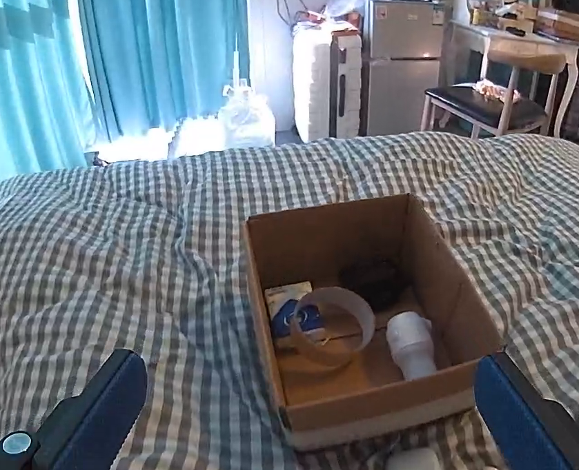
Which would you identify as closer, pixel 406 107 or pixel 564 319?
pixel 564 319

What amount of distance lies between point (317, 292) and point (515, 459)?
36.8 centimetres

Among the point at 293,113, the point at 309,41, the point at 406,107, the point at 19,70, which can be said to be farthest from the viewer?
the point at 293,113

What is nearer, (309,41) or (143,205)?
(143,205)

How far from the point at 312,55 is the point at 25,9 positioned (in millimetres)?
1287

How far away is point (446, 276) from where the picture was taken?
0.398m

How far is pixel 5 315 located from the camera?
0.406 metres

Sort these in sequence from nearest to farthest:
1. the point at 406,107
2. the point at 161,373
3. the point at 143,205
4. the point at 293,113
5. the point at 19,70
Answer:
the point at 161,373, the point at 143,205, the point at 19,70, the point at 406,107, the point at 293,113

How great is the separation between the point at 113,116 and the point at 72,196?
1.871 meters

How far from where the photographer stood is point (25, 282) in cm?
43.4

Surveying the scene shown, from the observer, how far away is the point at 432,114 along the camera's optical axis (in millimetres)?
1802

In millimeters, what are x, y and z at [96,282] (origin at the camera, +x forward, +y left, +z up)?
(476, 234, -57)

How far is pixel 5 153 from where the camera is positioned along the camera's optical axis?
1.190 metres

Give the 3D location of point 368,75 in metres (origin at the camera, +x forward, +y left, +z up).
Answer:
(1.971, -0.386, 0.790)

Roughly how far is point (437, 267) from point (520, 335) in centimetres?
12.7

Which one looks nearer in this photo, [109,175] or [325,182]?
[325,182]

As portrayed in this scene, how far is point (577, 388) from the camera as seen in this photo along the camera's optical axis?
1.035ft

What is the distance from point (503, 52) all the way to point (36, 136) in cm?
183.6

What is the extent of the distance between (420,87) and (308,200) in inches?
67.85

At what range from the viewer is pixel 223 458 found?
1.066 feet

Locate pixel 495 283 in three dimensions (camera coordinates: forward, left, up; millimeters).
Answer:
(476, -253, -60)

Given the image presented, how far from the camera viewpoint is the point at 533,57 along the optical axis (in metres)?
1.326

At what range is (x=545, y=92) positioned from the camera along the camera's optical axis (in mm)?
2311
